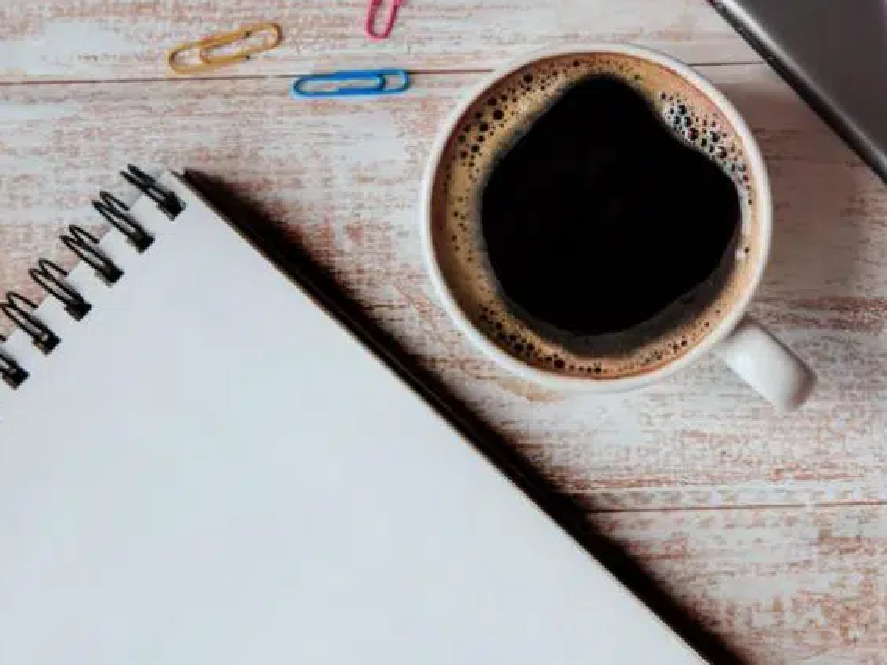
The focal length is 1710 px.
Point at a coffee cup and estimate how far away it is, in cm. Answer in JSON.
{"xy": [603, 226], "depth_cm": 41.8}
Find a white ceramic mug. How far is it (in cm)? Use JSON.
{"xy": [734, 316], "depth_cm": 39.4}
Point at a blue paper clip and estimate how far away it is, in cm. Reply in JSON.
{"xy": [352, 83], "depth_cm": 43.8}
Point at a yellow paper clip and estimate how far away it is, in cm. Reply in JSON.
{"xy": [222, 43], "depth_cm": 44.0}
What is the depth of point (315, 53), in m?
0.439
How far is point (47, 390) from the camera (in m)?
0.432
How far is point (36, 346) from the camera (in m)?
0.433
